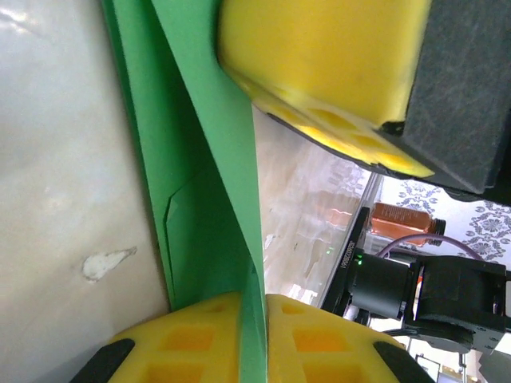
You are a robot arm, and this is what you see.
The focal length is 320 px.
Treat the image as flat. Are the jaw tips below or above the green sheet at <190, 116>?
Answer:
The jaw tips appear below the green sheet at <190, 116> in the image.
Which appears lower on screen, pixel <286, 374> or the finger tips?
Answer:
In the image, pixel <286, 374> appears lower than the finger tips.
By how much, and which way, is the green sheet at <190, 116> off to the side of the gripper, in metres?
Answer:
0.014 m to the left, more or less.
